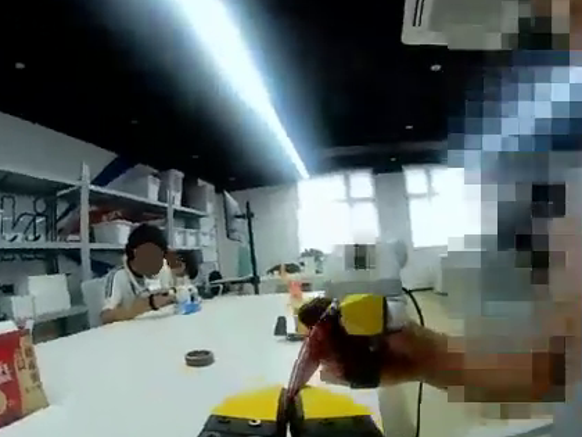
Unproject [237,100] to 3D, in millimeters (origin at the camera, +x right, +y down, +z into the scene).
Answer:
(-597, -1332, 3081)

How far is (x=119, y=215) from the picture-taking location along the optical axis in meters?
3.364

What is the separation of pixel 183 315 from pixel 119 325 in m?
0.353

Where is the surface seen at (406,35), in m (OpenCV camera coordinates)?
(0.829, -1.383, 1.741)

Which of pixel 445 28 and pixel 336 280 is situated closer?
pixel 336 280

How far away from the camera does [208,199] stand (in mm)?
5004

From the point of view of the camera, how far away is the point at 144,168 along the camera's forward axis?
13.358 feet

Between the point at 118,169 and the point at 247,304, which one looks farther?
the point at 118,169

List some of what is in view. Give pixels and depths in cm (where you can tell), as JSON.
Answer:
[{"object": "small dark ring", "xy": [198, 358]}, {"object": "white table", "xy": [115, 422], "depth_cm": 35.6}, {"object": "red coffee pouch", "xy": [304, 362]}]

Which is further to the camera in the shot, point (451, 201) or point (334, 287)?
point (451, 201)

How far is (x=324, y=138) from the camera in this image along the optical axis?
4192mm

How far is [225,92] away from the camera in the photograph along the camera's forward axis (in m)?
2.862

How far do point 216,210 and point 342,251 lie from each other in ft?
17.131

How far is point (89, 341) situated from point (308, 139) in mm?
3872

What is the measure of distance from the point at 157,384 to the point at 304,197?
482.9 centimetres

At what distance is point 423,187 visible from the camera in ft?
15.700

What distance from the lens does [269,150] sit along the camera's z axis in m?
4.612

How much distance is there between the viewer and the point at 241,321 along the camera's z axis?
47.21 inches
